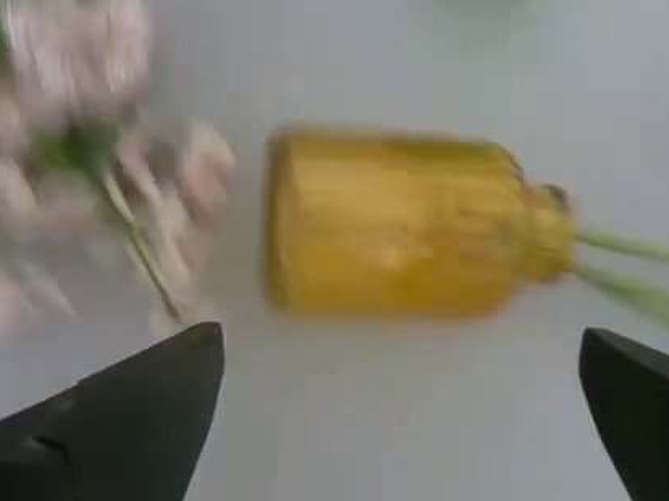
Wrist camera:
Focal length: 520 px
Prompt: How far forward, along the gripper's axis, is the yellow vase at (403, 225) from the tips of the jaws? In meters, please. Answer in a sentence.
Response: The forward offset of the yellow vase at (403, 225) from the gripper's fingertips along the approach axis is 0.046 meters.

